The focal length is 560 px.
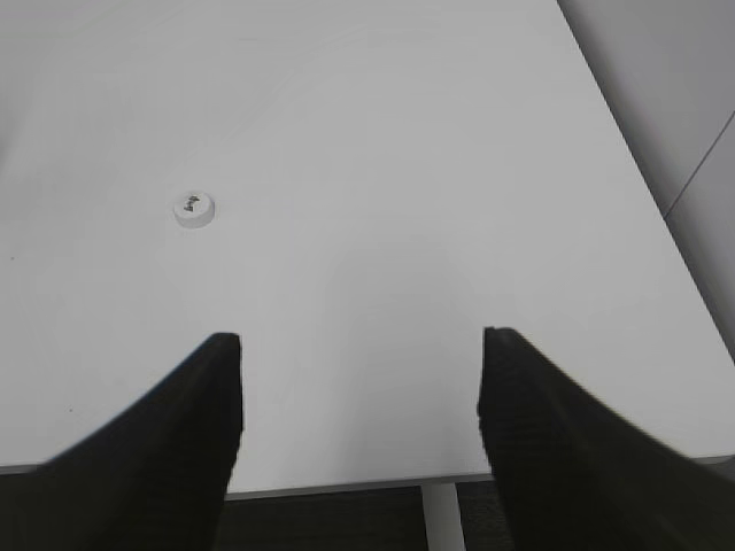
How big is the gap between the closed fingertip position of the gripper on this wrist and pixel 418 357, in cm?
27.7

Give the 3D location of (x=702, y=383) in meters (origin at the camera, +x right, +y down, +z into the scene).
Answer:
(0.225, 0.088, 0.386)

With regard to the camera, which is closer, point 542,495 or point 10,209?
point 542,495

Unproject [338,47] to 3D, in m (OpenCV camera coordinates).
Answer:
(-0.033, -0.217, 0.593)

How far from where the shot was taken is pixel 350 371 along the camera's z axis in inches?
15.13

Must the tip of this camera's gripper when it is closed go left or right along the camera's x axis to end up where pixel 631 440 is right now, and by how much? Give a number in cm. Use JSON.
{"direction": "right", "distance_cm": 3.7}

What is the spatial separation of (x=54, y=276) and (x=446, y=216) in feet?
0.993

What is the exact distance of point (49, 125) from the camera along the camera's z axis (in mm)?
508

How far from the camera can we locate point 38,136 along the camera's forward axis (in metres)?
0.501

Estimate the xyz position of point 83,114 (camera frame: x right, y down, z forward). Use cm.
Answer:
(-26.2, -12.8, 51.8)

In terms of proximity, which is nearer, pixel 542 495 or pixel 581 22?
pixel 542 495

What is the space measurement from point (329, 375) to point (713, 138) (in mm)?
324

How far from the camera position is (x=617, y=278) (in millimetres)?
434

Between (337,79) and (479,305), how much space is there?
28.1 cm

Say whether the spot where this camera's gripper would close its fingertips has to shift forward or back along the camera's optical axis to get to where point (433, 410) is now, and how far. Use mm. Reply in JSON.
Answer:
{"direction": "forward", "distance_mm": 250}

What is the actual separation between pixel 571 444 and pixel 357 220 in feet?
1.273

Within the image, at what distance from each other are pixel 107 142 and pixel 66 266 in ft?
0.430

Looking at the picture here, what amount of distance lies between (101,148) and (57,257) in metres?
0.116

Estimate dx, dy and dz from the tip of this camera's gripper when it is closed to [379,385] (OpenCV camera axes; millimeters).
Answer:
(8, 62, 259)

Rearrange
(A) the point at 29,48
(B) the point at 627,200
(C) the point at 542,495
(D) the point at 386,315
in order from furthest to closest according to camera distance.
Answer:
(A) the point at 29,48, (B) the point at 627,200, (D) the point at 386,315, (C) the point at 542,495

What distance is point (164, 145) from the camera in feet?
1.641

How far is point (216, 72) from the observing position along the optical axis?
0.561m

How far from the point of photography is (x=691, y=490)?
65mm

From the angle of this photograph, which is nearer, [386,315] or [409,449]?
[409,449]

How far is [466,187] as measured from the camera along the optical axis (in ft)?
1.592

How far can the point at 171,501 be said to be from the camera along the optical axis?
8.0cm

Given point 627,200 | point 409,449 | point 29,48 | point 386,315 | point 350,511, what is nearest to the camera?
point 409,449
